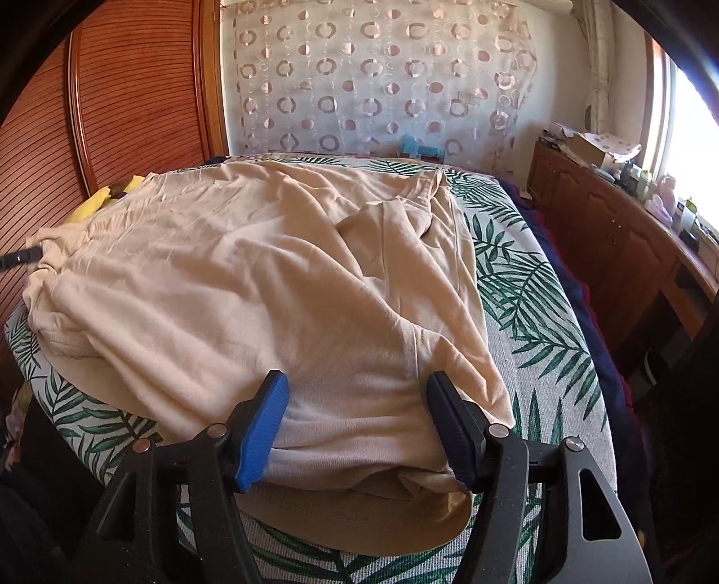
How far off is point (160, 351) from whoever took this picture? [centimeters] Number only.
12.5

Find the palm-leaf bed cover. Give the pixel, then the depth in centimeters. Answer "skip" if you can't see it.
(530, 287), 20.5 cm

Can the camera see the beige garment right now?
yes

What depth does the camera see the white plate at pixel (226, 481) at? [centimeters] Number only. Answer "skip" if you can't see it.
skip

distance camera point (547, 489)
[centimeters] Number only.
5.7

